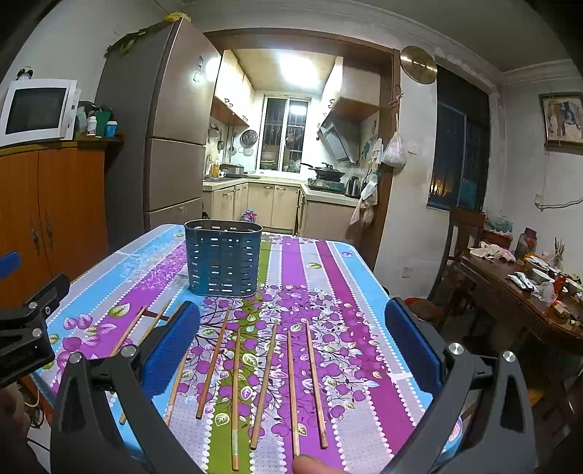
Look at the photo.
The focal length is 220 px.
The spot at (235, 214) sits 2.7 m from the camera.
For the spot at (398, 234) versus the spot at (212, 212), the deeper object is the spot at (212, 212).
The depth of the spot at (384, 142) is 1.5 m.
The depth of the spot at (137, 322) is 0.3 m.
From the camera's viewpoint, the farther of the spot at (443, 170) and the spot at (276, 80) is the spot at (276, 80).
